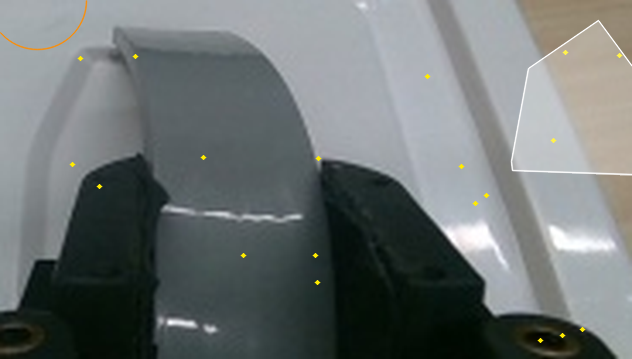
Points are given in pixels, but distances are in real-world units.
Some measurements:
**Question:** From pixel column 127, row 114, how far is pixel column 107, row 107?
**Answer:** 0.007 m

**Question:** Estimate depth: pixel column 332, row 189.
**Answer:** 0.110 m

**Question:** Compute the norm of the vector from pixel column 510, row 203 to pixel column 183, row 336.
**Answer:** 0.161 m

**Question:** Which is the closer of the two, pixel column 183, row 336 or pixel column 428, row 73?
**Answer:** Pixel column 183, row 336

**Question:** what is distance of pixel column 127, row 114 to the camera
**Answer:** 0.227 m

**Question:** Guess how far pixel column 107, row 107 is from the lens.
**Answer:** 0.227 m

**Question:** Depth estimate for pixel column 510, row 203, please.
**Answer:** 0.233 m

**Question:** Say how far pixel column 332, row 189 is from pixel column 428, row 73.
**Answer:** 0.156 m

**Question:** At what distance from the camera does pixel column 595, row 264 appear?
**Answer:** 0.219 m

